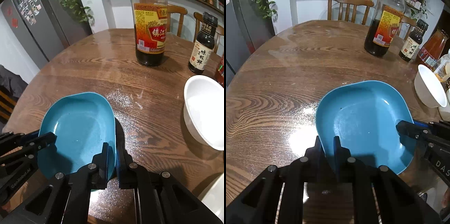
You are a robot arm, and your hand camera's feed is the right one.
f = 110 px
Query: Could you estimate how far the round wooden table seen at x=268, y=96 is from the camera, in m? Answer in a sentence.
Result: Looking through the camera, the round wooden table seen at x=268, y=96 is about 0.145 metres away.
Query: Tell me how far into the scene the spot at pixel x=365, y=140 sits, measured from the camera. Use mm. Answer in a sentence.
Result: The spot at pixel x=365, y=140 appears at a camera distance of 128 millimetres.
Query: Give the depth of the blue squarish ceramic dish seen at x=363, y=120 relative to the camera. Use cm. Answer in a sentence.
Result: The depth of the blue squarish ceramic dish seen at x=363, y=120 is 13.8 centimetres.
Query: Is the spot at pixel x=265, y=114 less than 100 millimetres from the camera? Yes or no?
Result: No
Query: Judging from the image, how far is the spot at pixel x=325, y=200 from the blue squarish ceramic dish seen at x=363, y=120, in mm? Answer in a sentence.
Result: As the crow flies, the spot at pixel x=325, y=200 to the blue squarish ceramic dish seen at x=363, y=120 is 116 millimetres.
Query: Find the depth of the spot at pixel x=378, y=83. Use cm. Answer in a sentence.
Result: Along the camera's viewing axis, the spot at pixel x=378, y=83 is 14.1 centimetres out.
